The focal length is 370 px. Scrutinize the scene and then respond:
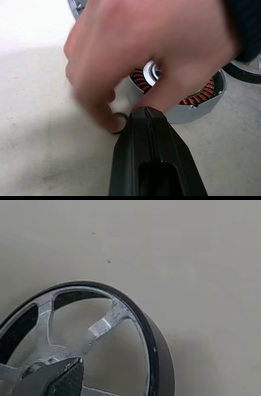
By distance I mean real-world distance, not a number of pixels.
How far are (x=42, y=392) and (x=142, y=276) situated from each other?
11.2 centimetres

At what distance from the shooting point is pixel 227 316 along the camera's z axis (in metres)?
0.161

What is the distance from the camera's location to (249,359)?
0.149m

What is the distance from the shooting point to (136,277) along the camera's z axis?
18.1 centimetres

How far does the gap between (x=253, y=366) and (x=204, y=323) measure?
28mm

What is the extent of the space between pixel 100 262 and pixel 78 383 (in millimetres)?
99

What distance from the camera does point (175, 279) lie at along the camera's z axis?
6.95 inches

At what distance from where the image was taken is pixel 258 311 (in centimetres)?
16.0

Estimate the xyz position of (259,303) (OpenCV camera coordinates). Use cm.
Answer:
(5.6, 0.3, 16.2)

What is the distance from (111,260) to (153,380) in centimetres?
8.6

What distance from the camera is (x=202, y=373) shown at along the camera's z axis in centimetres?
14.9

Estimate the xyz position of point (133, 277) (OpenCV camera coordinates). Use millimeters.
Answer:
(1, -10, 182)

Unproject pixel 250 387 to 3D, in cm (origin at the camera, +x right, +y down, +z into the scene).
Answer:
(4.7, 3.5, 14.3)

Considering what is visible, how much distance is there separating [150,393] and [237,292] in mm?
73

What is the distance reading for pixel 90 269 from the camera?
0.189 m

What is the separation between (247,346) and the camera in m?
0.152

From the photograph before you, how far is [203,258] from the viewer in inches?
7.09
